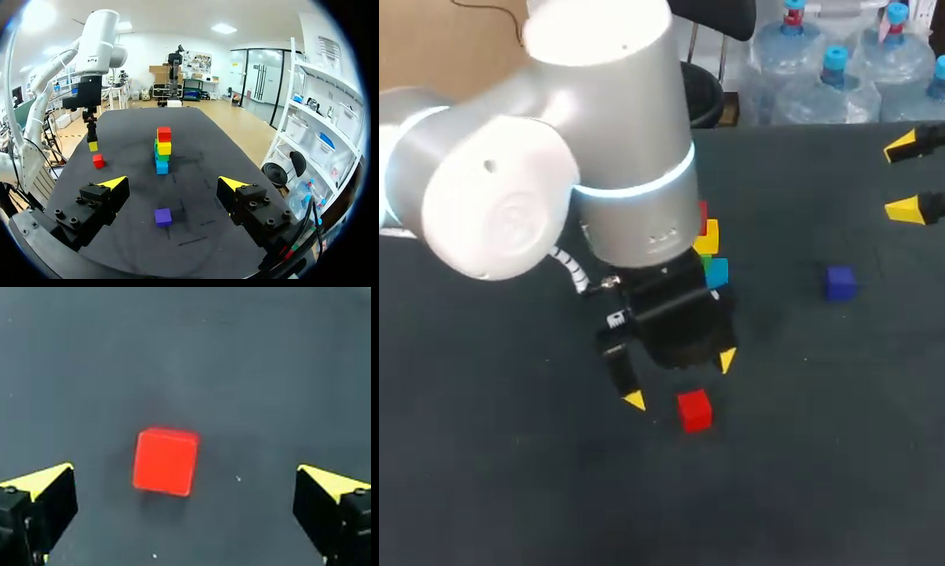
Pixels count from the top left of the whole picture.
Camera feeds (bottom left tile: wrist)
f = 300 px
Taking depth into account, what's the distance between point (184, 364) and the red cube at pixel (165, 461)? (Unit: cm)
6.2 centimeters
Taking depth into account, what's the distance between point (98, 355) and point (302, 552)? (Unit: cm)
18.9 centimeters
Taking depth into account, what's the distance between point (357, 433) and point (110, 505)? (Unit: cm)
16.6 centimeters
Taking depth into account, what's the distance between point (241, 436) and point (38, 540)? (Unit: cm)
13.3 centimeters
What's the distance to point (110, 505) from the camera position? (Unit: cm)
19.4 centimeters
